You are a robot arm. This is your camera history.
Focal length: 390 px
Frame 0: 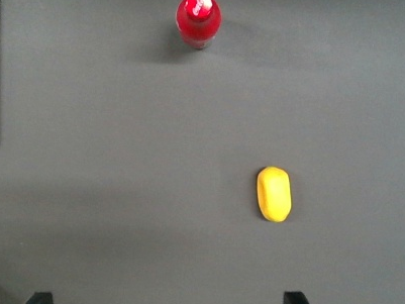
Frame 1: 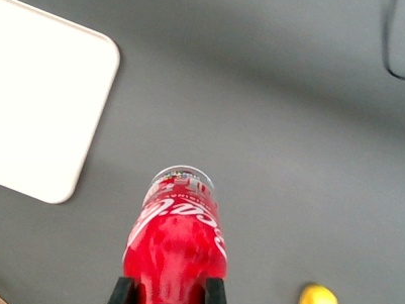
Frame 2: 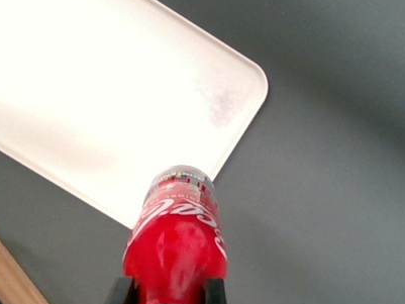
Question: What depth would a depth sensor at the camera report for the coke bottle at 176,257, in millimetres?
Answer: Approximately 157 mm

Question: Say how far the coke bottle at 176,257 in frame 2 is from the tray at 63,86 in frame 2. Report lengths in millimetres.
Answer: Approximately 402 mm

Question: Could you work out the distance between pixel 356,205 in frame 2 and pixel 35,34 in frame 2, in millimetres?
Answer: Approximately 475 mm

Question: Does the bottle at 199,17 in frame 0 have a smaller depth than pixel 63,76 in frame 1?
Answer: Yes

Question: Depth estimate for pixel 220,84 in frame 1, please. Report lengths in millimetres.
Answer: Approximately 590 mm

